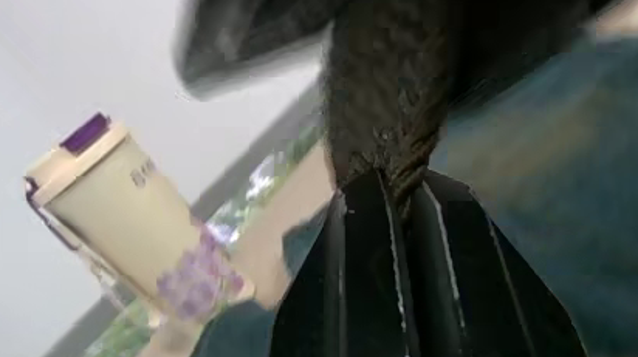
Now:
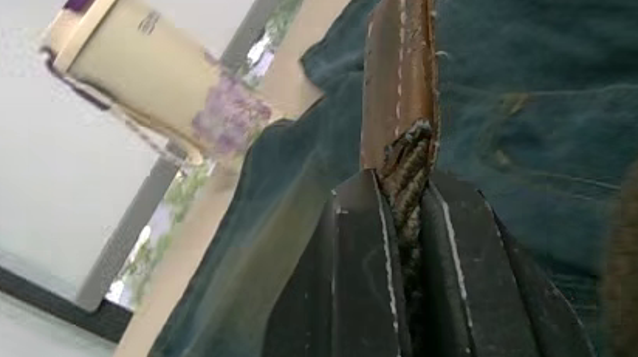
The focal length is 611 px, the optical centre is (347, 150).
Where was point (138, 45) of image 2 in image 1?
[126, 193]
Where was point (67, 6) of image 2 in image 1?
[62, 145]
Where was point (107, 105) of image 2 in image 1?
[76, 247]
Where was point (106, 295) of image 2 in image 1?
out of view
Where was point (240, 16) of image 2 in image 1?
[238, 153]
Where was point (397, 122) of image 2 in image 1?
moved
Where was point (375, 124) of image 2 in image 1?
on the gripper
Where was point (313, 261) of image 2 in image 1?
on the gripper
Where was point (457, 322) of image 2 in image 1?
on the gripper
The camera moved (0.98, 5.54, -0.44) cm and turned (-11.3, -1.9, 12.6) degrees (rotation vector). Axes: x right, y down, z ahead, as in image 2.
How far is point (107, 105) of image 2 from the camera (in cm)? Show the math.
In image 1: (76, 247)
Lens distortion: small
Corrected for the turn = (76, 247) rotated by (11.3, 1.9, -12.6) degrees = (119, 179)
Parallax in y = 179 - 105 = 74 px
Pixels from centre = 179 - 150 = 29 px
Depth = (focal length · move down - pixels from centre · move ahead) / parallax = (611 · 5.54 - 29 · (-0.44)) / 74 = (3384.94 - (-12.76)) / 74 = 3397.7 / 74 = 45.9 cm
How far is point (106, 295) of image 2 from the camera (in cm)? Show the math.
In image 1: out of view, so can't triangulate
Estimated depth ≈ 70.8 cm
